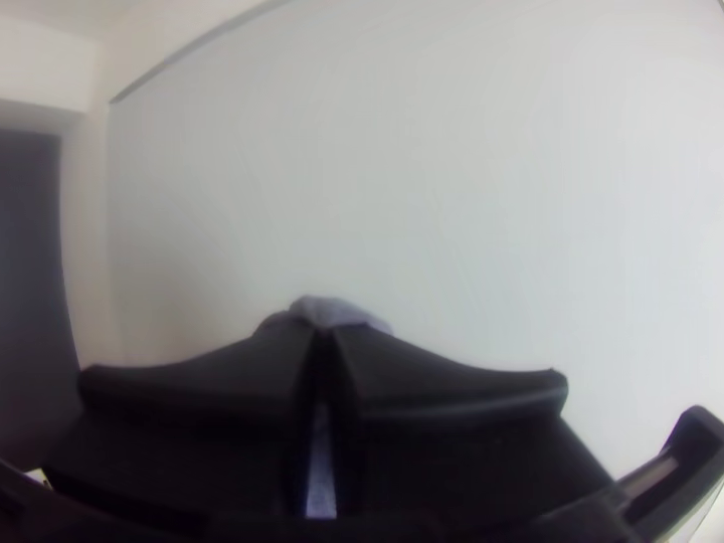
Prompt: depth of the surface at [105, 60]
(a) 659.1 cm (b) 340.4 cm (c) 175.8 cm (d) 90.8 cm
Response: d

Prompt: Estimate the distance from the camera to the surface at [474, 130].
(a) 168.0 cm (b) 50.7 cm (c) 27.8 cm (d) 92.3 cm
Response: b

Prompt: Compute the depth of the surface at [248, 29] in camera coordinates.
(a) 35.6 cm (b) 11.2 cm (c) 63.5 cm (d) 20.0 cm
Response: c

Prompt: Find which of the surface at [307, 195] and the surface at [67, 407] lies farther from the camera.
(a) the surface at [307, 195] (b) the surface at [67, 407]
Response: b

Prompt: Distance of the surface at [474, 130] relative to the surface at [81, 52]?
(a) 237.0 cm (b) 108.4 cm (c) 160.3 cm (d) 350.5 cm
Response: c

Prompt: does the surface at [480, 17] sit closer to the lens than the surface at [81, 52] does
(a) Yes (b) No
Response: a

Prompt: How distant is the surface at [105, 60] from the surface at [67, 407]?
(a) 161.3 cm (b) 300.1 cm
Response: a

